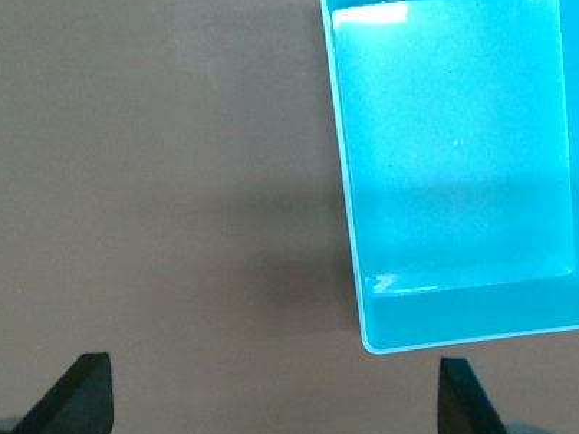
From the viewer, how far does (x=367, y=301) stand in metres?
0.57

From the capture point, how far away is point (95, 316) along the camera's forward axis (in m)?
0.60

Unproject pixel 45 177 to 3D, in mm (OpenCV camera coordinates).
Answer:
(-247, -41, 573)

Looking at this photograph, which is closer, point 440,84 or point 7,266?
point 440,84

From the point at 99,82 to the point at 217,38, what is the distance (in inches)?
4.93

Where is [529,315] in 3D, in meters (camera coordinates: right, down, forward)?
(0.220, 0.090, 0.507)

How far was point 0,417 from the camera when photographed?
63.7 cm

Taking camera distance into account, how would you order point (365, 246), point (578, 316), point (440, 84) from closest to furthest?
1. point (578, 316)
2. point (440, 84)
3. point (365, 246)

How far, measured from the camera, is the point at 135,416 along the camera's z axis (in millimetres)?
629

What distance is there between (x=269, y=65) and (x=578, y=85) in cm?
29.6

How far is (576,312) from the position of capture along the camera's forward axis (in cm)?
49.9

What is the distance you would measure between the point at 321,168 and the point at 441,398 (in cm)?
42.1

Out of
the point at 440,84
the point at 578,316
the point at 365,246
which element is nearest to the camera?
the point at 578,316

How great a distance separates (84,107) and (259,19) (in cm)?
19.5

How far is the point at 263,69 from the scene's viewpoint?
0.54 meters

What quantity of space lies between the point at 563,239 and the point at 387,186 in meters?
0.19

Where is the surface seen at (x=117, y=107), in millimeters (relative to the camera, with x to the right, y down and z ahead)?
(-171, -110, 553)

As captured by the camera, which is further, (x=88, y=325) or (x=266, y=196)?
(x=88, y=325)

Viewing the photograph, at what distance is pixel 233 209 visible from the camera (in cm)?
57.1

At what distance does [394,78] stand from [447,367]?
43.2 centimetres

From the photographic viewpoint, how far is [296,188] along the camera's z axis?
56.3cm

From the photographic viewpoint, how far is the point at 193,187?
568 mm
